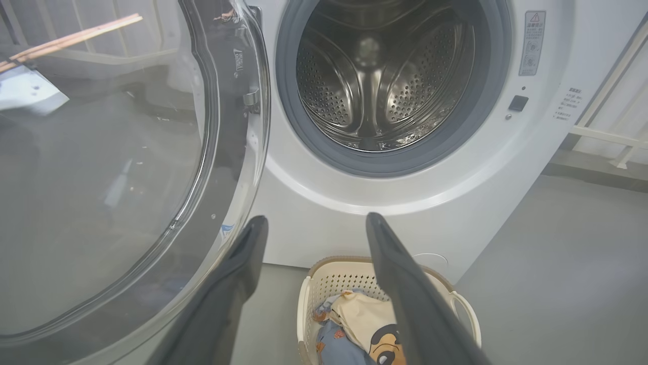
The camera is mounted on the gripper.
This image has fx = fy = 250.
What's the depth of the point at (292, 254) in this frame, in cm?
55.2 cm
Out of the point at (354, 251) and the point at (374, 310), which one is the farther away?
The point at (354, 251)
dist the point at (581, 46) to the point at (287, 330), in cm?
63.6 cm
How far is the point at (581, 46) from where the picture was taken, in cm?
29.2 cm
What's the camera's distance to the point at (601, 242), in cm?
81.2 cm
